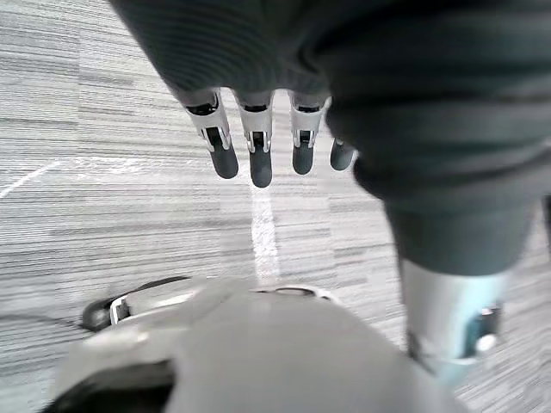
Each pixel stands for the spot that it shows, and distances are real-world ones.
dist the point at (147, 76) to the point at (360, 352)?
0.645 meters.
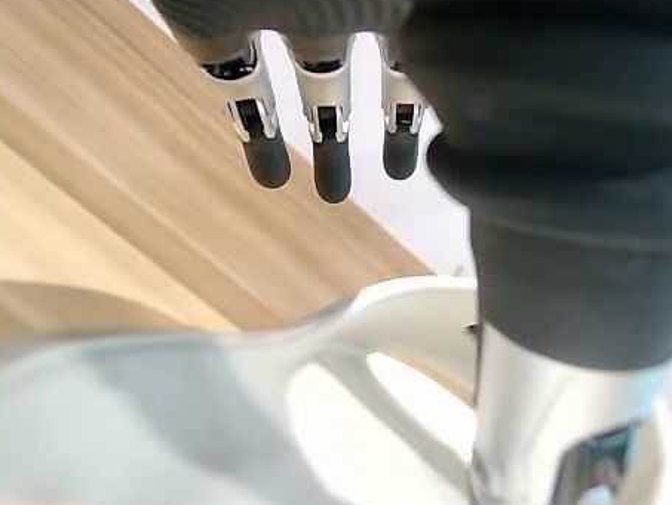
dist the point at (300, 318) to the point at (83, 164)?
0.087 meters.
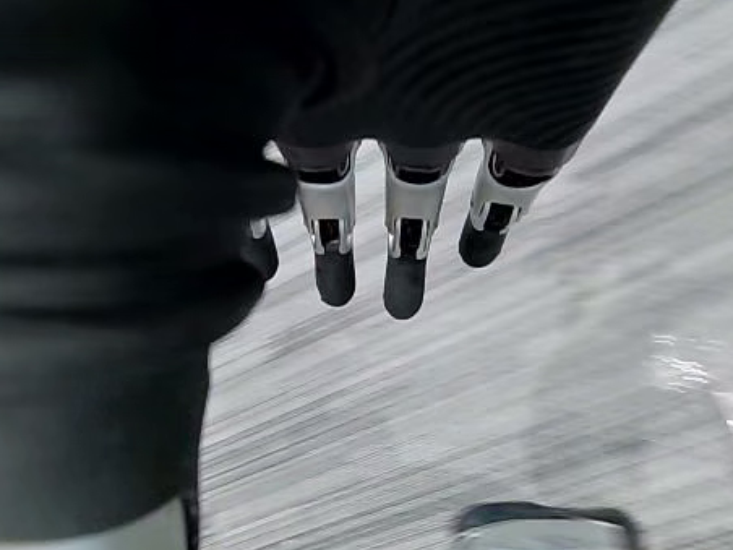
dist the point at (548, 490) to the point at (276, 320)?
0.412 meters.
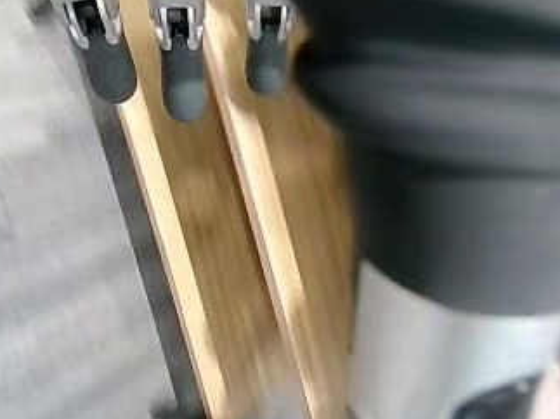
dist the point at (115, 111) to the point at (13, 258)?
0.232 meters.
